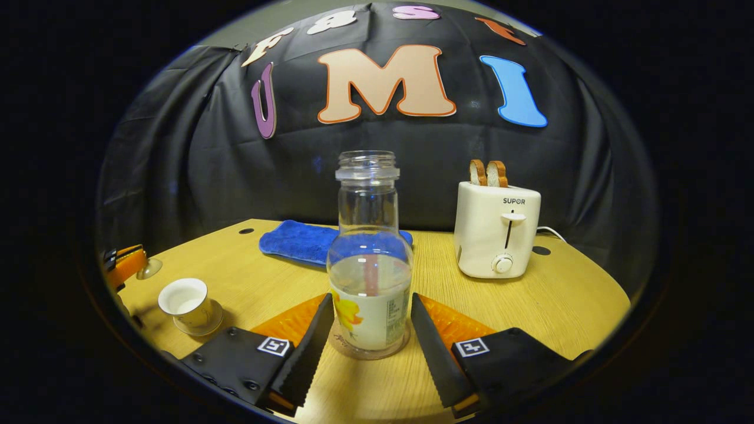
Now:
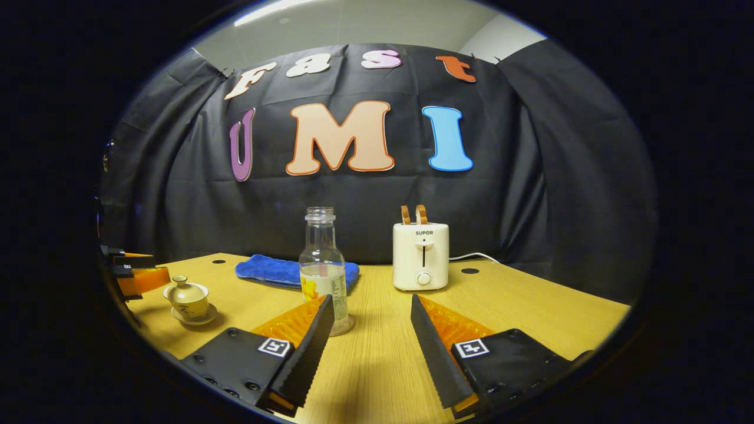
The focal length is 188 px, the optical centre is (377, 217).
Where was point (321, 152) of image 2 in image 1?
[361, 96]
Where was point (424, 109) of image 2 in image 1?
[482, 58]
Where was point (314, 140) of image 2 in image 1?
[351, 83]
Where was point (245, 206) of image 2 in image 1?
[275, 165]
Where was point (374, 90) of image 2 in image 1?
[417, 36]
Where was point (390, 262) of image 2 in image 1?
[449, 230]
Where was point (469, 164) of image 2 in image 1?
[543, 120]
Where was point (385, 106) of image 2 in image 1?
[435, 50]
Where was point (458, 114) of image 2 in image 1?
[521, 68]
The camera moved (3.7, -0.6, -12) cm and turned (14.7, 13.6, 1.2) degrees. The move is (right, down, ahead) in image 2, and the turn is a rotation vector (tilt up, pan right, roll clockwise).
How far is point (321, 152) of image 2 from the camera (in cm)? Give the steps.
Match in image 1: (361, 96)
Lens distortion: too large to triangulate
Estimated depth ≈ 59.3 cm
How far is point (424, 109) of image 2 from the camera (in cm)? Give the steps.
Match in image 1: (482, 58)
Lens distortion: too large to triangulate
Estimated depth ≈ 56.8 cm
